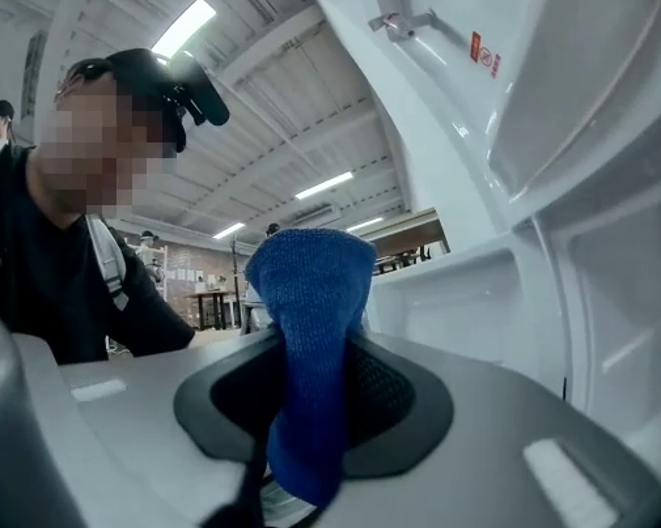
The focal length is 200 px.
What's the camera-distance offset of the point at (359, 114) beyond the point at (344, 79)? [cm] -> 46
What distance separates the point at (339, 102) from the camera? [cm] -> 221
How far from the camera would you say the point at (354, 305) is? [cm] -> 10
